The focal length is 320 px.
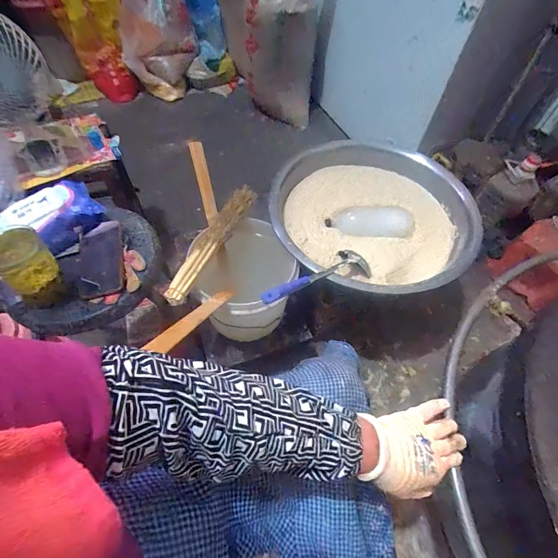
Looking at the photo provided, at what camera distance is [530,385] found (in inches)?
18.04

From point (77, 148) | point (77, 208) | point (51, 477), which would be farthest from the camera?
point (77, 148)

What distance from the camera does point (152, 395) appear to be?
0.251 meters

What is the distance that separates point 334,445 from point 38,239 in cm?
55.9

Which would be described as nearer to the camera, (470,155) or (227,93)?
(470,155)

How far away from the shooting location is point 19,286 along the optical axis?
0.528 m

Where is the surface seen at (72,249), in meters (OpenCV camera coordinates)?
(-0.413, -0.060, 0.645)

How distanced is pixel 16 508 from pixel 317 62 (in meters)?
1.753

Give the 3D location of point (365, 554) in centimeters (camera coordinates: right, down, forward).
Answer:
(12.3, 39.4, 46.1)

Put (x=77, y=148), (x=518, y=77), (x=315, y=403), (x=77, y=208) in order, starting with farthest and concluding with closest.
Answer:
(x=518, y=77)
(x=77, y=148)
(x=77, y=208)
(x=315, y=403)

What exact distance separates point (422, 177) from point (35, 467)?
1.099m

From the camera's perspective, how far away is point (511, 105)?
1.080 metres

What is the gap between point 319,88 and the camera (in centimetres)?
155.9

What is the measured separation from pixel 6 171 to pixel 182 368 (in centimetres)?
80.6

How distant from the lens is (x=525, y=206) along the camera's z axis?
3.605 feet

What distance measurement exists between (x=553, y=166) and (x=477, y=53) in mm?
441

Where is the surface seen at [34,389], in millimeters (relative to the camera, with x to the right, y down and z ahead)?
(-146, 66, 193)

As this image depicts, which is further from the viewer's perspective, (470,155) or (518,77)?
(470,155)

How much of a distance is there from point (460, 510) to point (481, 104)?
3.935ft

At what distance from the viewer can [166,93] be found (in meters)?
1.599

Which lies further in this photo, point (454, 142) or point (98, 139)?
point (454, 142)

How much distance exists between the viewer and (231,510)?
0.381 metres

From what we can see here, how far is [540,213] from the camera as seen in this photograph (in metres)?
1.090
